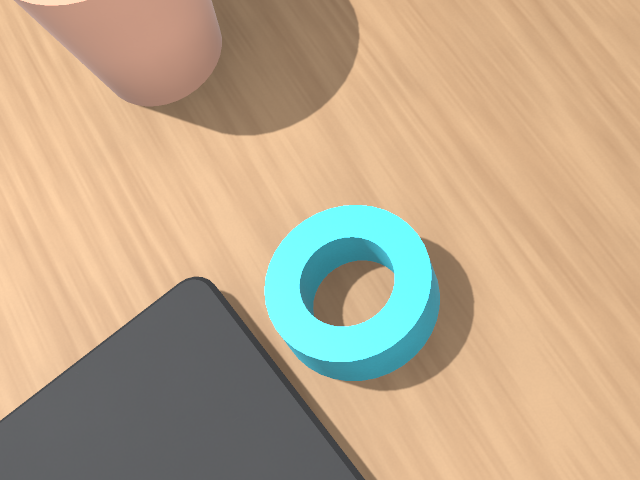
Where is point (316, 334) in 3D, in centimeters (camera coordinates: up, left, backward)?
(-3.1, 0.1, -38.1)

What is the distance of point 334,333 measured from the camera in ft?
1.246

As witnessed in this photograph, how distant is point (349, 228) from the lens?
395 millimetres

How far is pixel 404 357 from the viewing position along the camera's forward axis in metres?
0.386

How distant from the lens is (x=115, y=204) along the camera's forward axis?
1.459ft

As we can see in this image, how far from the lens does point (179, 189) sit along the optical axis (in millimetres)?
441

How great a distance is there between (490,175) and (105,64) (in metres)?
0.144

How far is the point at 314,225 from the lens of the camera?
0.399m

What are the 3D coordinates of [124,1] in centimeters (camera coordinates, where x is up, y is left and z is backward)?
(7.9, 6.5, -39.1)

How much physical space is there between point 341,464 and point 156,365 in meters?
0.074

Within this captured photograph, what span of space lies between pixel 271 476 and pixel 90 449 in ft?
0.209

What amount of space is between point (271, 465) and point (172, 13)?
0.160 m

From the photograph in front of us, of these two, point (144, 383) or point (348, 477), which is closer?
point (348, 477)

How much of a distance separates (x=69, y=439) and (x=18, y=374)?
1.67 inches

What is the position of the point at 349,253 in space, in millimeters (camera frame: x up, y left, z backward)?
(-5, -10, -405)

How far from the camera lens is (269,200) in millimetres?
430

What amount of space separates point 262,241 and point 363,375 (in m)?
0.067

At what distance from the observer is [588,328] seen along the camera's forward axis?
14.98 inches

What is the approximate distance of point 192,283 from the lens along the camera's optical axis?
408 millimetres

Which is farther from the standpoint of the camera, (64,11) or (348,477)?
(64,11)

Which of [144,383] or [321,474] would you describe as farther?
[144,383]
